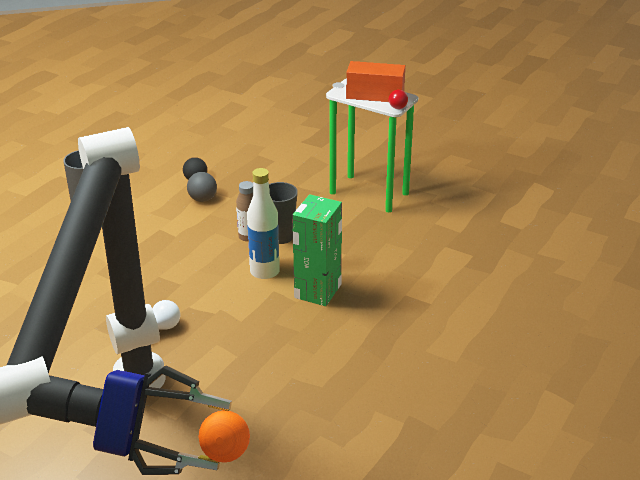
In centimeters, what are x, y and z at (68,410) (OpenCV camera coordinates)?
(-30.6, 20.7, 119.2)

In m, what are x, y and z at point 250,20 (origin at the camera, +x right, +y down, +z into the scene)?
(-0.215, -0.679, 3.033)

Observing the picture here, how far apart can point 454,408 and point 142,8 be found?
194.1cm

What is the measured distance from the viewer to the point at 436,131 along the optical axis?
2454mm

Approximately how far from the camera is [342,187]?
7.353ft

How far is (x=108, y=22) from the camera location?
3.024 metres

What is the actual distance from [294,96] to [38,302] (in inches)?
57.20

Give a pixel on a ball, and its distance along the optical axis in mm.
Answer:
(201, 186), 2149 mm

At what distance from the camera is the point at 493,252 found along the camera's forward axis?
2033 mm

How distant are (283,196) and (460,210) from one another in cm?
40.1

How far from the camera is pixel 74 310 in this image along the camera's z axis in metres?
1.883

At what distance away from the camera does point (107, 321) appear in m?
1.647

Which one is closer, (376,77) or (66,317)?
(66,317)

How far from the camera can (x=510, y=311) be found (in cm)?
187.6

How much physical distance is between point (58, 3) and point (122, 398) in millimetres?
2234

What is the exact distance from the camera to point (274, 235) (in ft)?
6.279

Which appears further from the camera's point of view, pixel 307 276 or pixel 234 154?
pixel 234 154

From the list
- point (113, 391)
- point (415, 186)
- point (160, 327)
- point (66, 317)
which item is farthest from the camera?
point (415, 186)
